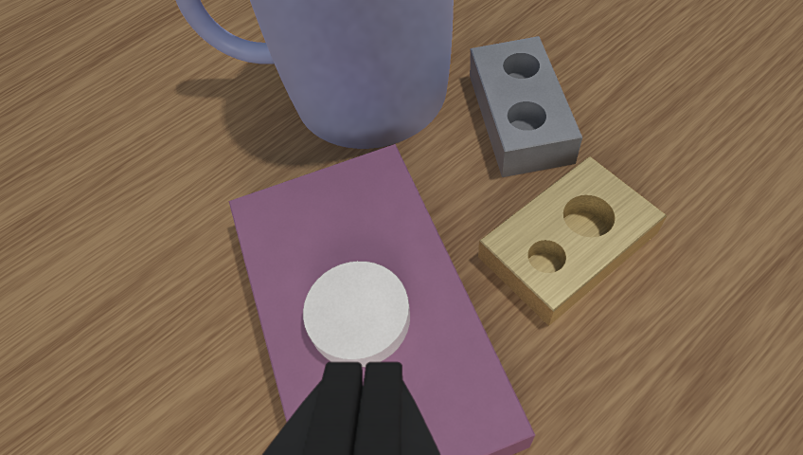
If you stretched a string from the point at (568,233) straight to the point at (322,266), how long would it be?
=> Approx. 9 cm
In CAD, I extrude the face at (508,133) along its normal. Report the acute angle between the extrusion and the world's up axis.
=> Approx. 0 deg
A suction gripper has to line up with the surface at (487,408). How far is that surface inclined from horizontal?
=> Approx. 0 deg
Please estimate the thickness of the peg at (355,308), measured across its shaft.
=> Approx. 4 cm
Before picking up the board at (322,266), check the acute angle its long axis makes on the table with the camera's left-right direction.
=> Approx. 70 deg
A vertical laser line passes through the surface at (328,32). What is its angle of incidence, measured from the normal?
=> Approx. 89 deg
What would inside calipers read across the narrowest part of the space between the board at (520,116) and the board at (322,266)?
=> Approx. 4 cm
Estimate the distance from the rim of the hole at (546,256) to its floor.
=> Approx. 1 cm
